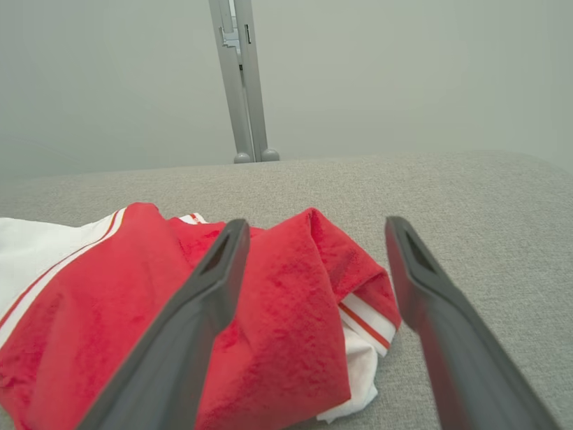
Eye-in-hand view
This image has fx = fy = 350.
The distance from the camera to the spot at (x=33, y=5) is sixty centimetres.
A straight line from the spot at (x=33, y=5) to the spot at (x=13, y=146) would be thirty centimetres long.
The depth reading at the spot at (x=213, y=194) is thirty-eight centimetres.
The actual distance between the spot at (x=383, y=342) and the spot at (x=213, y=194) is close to twenty-four centimetres.
